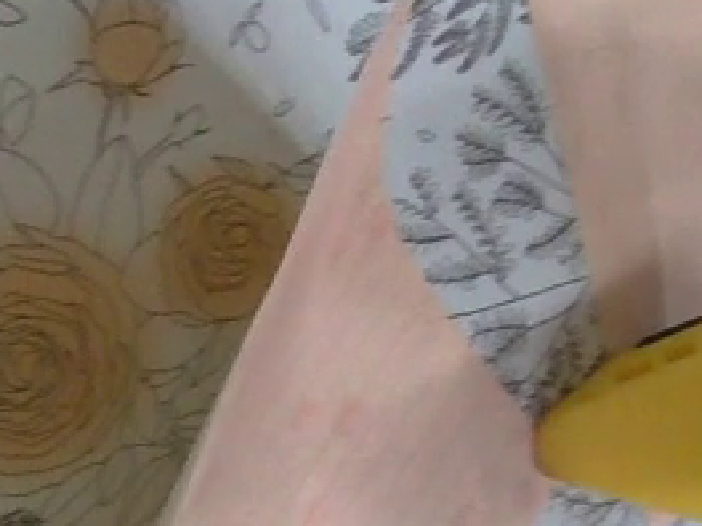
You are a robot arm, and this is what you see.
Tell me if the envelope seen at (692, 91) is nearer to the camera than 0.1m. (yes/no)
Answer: No
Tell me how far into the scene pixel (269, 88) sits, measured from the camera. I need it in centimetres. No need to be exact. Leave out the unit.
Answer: 19
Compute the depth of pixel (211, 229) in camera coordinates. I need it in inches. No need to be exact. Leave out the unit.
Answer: 7
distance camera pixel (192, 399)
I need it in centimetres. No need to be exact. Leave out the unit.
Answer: 19
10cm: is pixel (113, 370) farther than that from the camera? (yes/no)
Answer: Yes
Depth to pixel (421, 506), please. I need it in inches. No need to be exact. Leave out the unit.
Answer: 9
